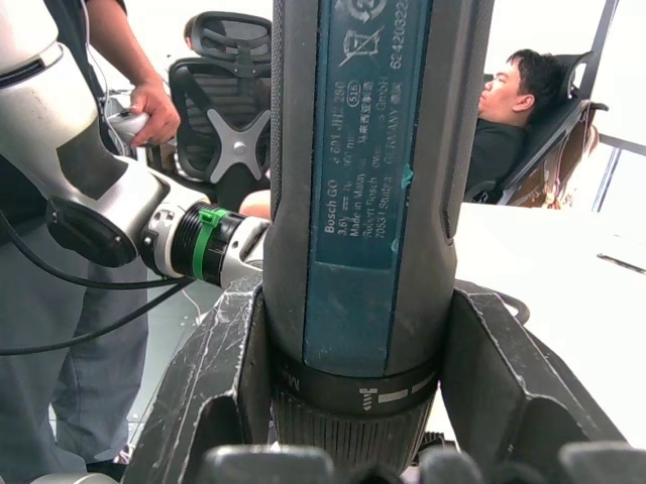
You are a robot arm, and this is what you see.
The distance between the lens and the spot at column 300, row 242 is 2.6 inches.
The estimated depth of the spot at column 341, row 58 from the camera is 2.3 inches.
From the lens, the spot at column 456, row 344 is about 2.9 inches away.
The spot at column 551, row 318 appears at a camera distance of 14.2 inches.
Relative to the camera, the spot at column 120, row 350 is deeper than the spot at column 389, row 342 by 27.5 inches.
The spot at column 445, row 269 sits 2.7 inches from the camera.
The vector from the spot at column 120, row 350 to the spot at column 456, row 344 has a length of 32.8 inches.
